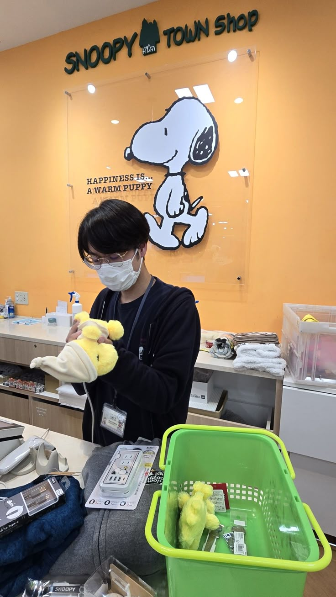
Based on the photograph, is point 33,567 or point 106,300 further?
point 106,300

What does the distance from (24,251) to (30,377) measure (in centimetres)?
109

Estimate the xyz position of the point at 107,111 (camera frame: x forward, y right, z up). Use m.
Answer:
(2.25, -0.43, 1.33)

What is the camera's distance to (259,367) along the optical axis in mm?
1508

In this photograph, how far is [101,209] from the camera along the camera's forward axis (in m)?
0.96

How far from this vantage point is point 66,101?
2.38 metres

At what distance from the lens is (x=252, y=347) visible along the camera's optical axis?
1.58 m

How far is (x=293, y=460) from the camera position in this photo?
1.50 meters

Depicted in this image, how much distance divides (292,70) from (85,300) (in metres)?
2.00

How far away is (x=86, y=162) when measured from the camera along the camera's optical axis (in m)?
2.38

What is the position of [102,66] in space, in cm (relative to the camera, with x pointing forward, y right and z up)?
(225, -46, 164)

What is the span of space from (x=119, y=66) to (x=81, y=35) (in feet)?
1.33

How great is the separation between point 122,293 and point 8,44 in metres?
2.67

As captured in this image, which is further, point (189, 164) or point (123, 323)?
point (189, 164)

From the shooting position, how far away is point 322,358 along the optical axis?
143 centimetres

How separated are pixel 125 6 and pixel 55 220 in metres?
1.50

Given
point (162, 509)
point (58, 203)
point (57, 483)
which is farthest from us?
point (58, 203)

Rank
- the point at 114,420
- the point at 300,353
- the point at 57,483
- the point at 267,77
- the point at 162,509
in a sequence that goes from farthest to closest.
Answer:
1. the point at 267,77
2. the point at 300,353
3. the point at 114,420
4. the point at 57,483
5. the point at 162,509

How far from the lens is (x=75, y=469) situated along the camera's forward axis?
86cm

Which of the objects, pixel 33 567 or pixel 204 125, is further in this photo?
pixel 204 125

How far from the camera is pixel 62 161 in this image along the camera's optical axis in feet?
8.14

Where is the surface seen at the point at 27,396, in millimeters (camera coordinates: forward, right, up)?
(2287, -1010, -706)

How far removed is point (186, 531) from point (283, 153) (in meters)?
1.86
